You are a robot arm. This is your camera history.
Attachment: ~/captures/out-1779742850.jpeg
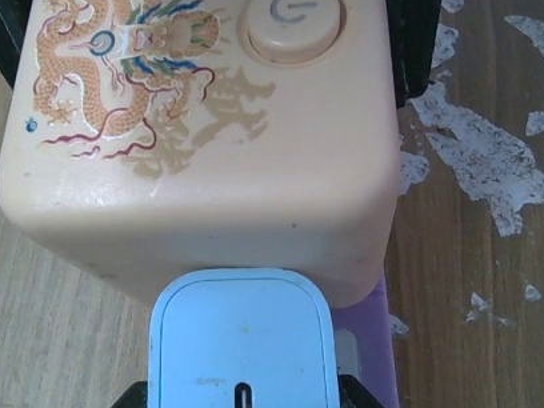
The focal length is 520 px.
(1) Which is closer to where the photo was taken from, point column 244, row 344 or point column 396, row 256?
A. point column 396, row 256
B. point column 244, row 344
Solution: B. point column 244, row 344
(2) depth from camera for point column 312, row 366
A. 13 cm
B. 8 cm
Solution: B. 8 cm
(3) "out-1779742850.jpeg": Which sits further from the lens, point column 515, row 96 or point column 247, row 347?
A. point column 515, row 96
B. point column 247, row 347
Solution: A. point column 515, row 96
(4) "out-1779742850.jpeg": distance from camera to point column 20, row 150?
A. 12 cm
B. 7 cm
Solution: B. 7 cm
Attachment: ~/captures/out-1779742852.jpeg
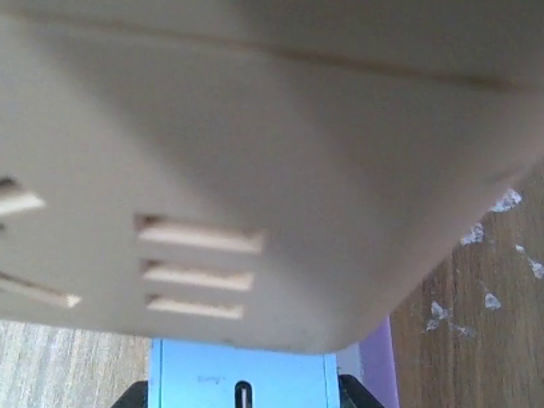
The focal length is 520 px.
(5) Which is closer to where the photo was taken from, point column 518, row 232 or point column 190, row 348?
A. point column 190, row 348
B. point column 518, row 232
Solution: A. point column 190, row 348
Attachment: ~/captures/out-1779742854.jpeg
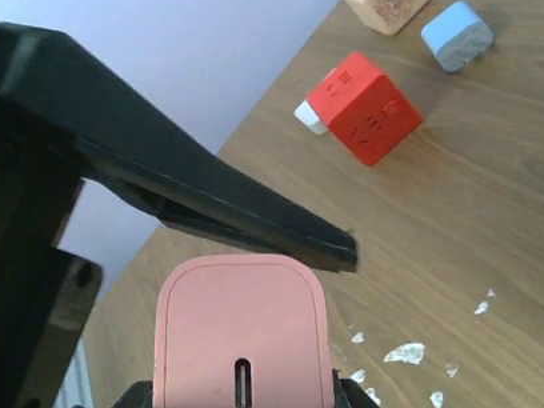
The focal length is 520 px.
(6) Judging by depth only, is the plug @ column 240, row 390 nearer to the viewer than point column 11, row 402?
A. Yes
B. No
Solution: A. Yes
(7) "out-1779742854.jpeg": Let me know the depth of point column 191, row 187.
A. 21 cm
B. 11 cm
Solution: B. 11 cm
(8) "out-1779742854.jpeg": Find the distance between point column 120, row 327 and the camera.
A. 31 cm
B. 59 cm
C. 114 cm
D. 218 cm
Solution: B. 59 cm
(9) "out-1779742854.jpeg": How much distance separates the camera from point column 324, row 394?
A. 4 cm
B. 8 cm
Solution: B. 8 cm
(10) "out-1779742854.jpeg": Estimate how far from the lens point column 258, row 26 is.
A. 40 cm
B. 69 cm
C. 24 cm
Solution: B. 69 cm
